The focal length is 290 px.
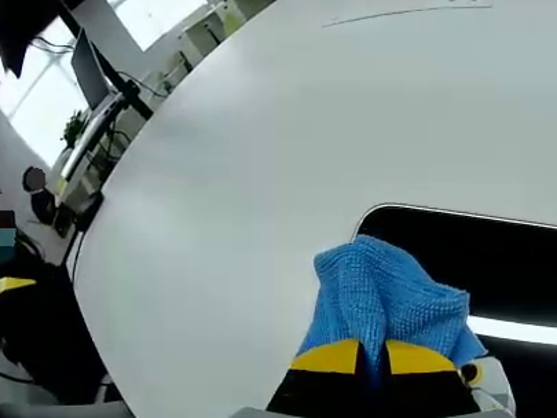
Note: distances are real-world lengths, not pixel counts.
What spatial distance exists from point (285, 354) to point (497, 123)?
0.209 meters

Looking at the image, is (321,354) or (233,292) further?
(233,292)

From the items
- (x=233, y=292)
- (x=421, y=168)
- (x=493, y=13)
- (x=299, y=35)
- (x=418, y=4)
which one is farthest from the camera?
(x=299, y=35)

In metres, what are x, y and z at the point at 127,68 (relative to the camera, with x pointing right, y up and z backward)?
(-2.572, 2.157, -3.780)

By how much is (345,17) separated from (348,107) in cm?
29.3

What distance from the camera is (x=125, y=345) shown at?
0.827 ft

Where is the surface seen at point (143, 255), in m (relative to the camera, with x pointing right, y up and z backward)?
(-0.162, -0.051, -0.313)

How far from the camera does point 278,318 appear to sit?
171 mm

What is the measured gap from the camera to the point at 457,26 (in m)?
0.244

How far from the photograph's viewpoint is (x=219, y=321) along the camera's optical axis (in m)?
0.197

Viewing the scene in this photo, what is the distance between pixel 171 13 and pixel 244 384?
536.8cm

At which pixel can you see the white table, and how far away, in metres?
(451, 84), 0.197 metres

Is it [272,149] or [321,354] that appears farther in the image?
[272,149]

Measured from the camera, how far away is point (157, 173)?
420mm

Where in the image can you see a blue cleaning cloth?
[376, 290]

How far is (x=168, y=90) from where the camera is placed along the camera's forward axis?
4.124 meters

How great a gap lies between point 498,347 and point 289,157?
0.212m

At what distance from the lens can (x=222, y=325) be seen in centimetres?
19.4

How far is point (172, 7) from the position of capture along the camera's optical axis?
3828 mm
